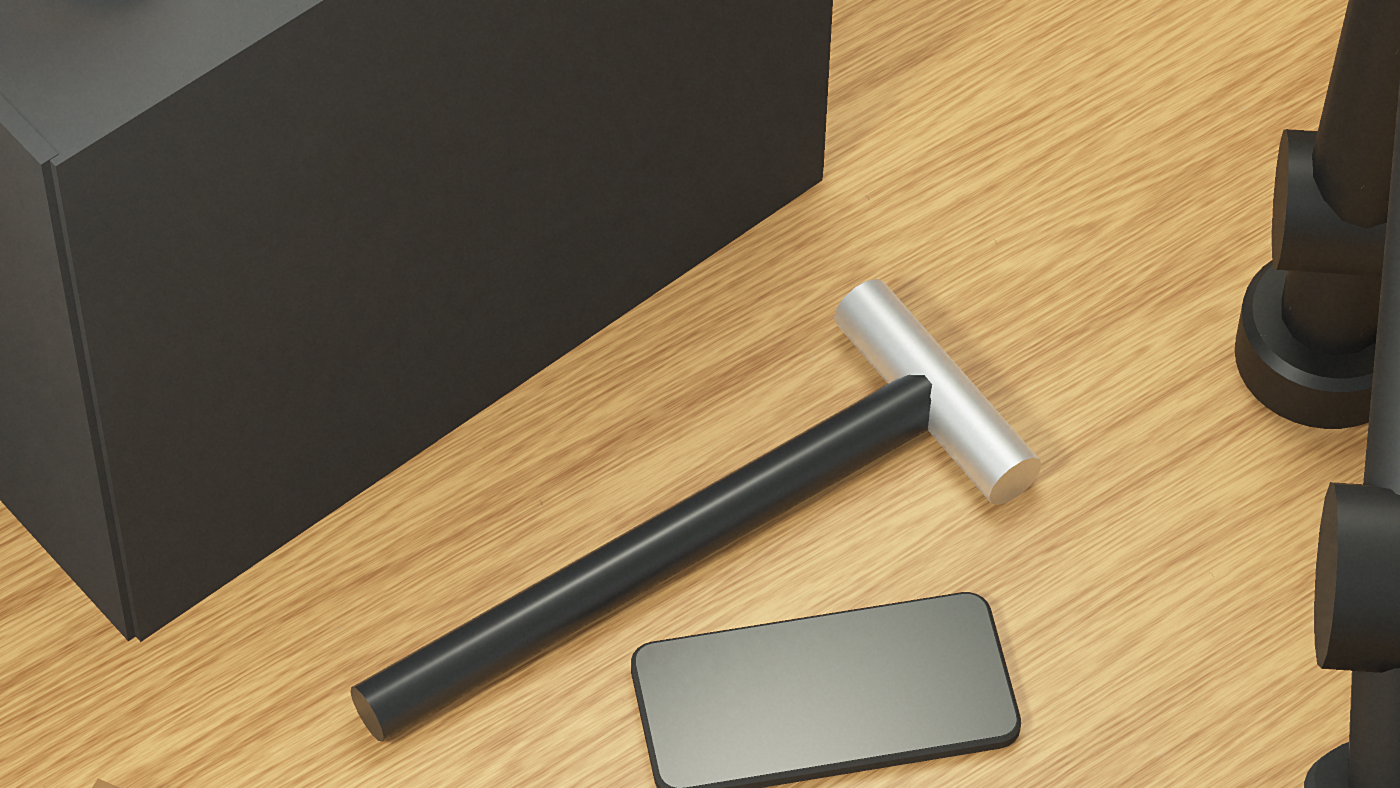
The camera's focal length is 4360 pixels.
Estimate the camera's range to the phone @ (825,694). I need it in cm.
174 centimeters, roughly.
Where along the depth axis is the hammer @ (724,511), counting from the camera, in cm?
It's roughly 177 centimeters from the lens.
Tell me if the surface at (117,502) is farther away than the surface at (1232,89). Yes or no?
no
